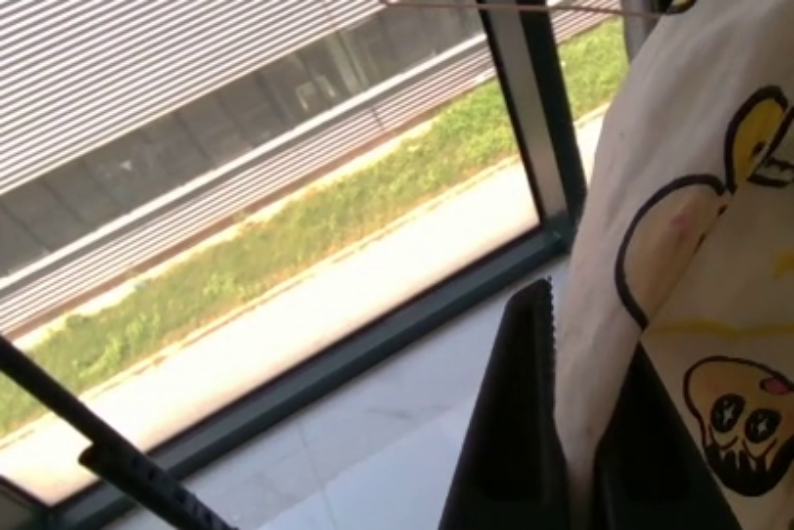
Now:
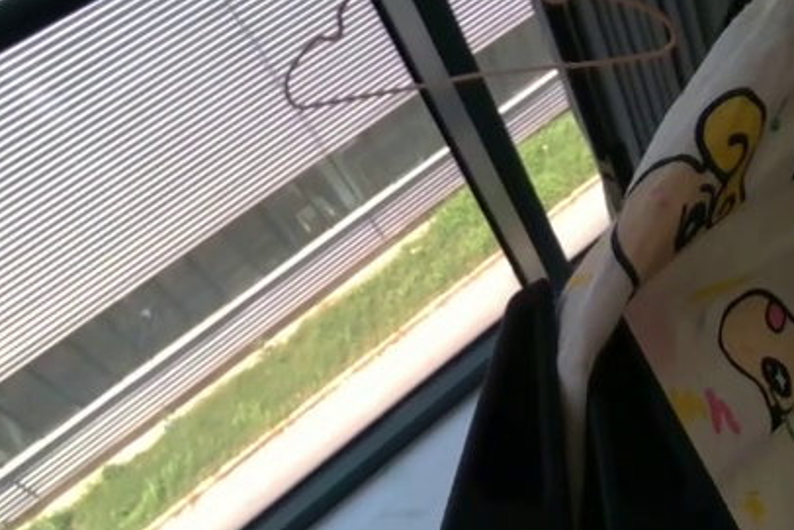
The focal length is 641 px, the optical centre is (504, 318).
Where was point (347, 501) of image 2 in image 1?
[333, 389]
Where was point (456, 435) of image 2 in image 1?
[446, 342]
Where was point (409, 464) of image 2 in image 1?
[398, 363]
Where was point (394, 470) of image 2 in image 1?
[382, 366]
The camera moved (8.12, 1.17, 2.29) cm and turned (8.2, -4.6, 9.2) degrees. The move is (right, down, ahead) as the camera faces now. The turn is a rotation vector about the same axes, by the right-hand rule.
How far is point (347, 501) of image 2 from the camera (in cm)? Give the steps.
Same point in image 1: (333, 389)
Lens distortion: small
With the camera's turn undone = (333, 389) rotated by (-8.2, 4.6, -9.2) degrees = (404, 505)
Parallax in x = 404 − 347 = 57 px
Pixels from centre = 404 − 504 = -100 px
Depth = (focal length × move right − pixels from centre × move ahead) / parallax = (641 × 8.12 − (-100) × 2.29) / 57 = (5204.92 − (-229)) / 57 = 5433.92 / 57 = 95.3 cm
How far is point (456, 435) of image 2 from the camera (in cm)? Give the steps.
Same point in image 1: (446, 342)
Lens distortion: small
With the camera's turn undone = (446, 342) rotated by (-8.2, 4.6, -9.2) degrees = (509, 439)
Parallax in x = 509 − 456 = 53 px
Pixels from centre = 509 − 504 = 5 px
Depth = (focal length × move right − pixels from centre × move ahead) / parallax = (641 × 8.12 − 5 × 2.29) / 53 = (5204.92 − 11.45) / 53 = 5193.47 / 53 = 98.0 cm
